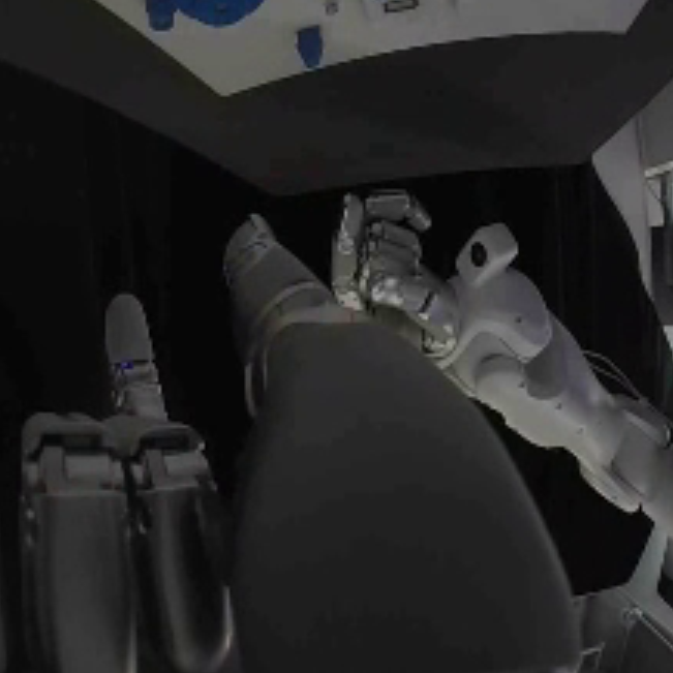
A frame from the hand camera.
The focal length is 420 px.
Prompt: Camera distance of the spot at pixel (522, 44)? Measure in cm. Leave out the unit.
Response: 34.2

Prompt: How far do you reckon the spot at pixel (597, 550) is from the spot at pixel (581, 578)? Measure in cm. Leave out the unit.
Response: 9.2

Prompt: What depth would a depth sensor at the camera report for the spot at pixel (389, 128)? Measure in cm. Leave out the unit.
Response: 55.2

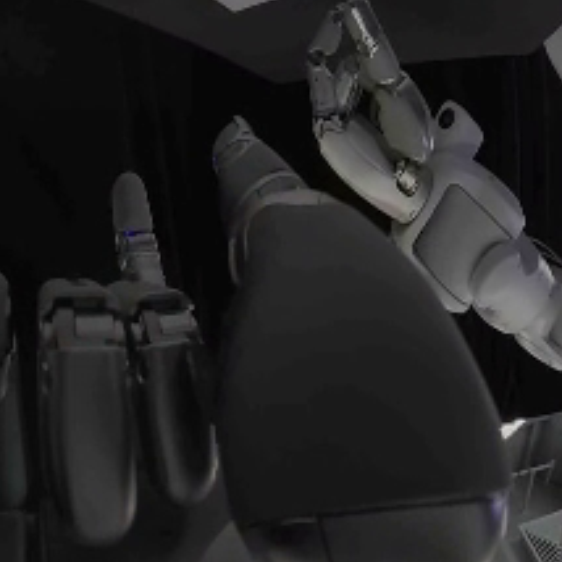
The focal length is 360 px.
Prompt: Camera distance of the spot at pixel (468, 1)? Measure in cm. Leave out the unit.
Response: 39.2

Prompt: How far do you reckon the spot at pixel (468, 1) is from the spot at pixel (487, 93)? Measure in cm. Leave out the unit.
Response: 92.5

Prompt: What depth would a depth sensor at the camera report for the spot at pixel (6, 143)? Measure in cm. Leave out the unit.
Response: 52.6

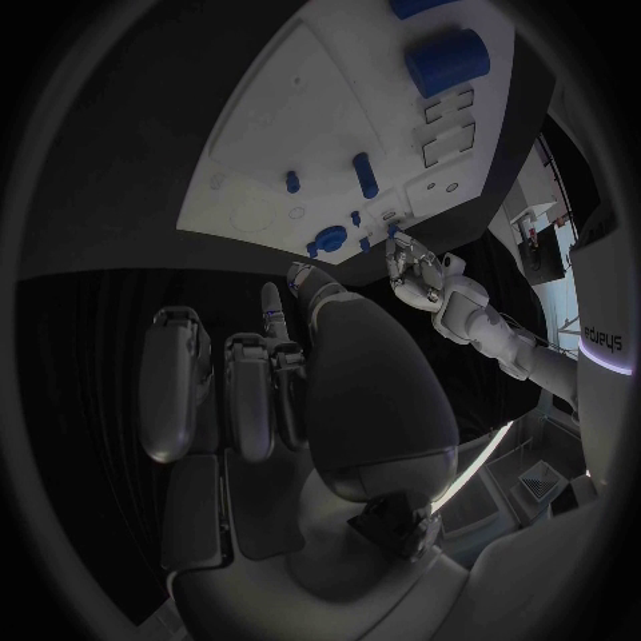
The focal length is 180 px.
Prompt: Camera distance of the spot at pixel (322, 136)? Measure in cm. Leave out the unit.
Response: 12.4

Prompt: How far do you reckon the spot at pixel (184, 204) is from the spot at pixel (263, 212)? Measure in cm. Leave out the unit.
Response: 10.1

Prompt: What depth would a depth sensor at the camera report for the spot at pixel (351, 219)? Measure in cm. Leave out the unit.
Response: 29.0

